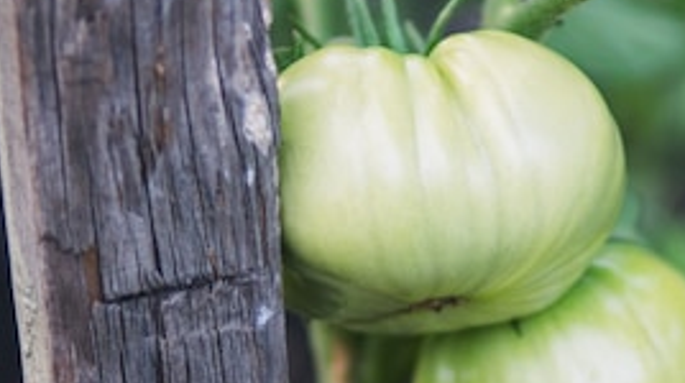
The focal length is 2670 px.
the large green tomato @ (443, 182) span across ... 3.0 inches
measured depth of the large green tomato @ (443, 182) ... 23.4 inches
